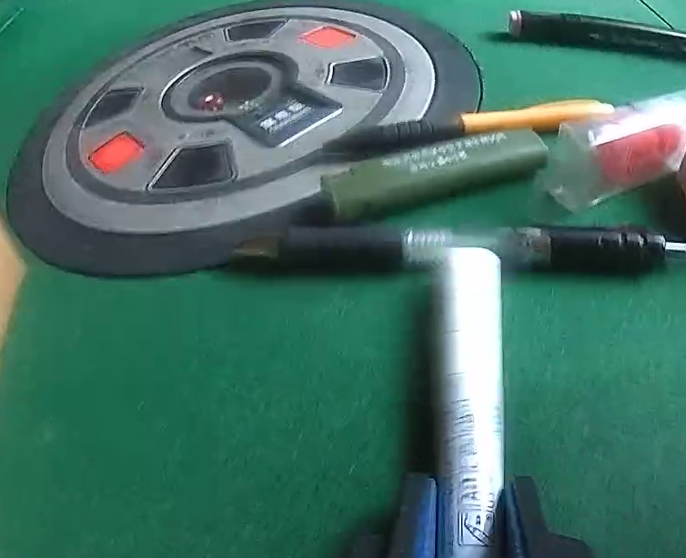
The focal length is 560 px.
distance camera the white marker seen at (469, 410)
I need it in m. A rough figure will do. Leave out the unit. 0.12
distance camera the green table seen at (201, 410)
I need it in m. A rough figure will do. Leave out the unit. 0.15
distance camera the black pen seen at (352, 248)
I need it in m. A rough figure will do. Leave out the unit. 0.17
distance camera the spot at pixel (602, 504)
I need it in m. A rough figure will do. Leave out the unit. 0.12
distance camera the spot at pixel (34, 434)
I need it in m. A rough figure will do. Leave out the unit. 0.15
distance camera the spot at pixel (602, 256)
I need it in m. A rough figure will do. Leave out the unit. 0.16
